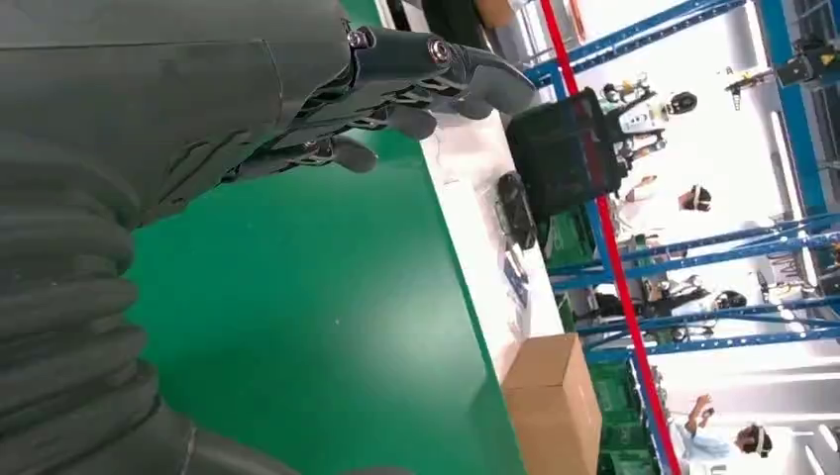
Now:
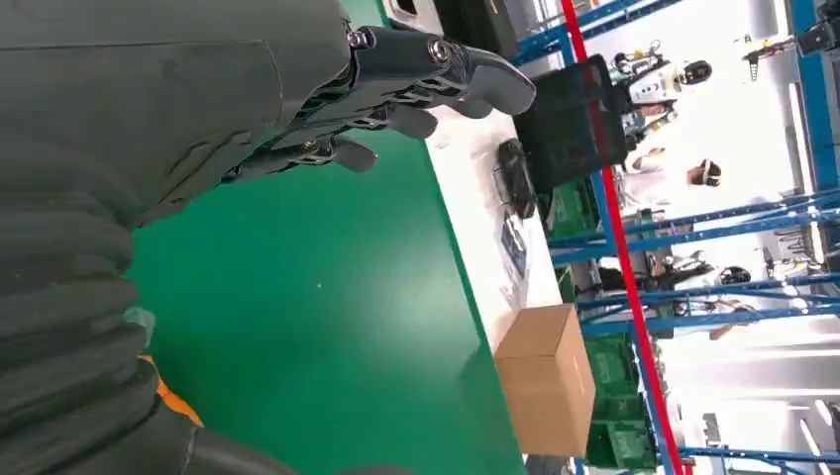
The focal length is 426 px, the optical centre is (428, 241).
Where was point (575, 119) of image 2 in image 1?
[568, 149]
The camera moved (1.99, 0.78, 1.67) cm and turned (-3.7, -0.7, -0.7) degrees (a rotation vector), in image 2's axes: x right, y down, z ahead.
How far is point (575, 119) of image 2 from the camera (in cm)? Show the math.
Same point in image 1: (568, 149)
Lens distortion: small
Without the rotation = (568, 149) rotated by (3.7, 0.7, 0.7) degrees = (577, 121)
Parallax in x = 577 − 575 = 2 px, too small to triangulate
Estimated depth ≈ 189.0 cm
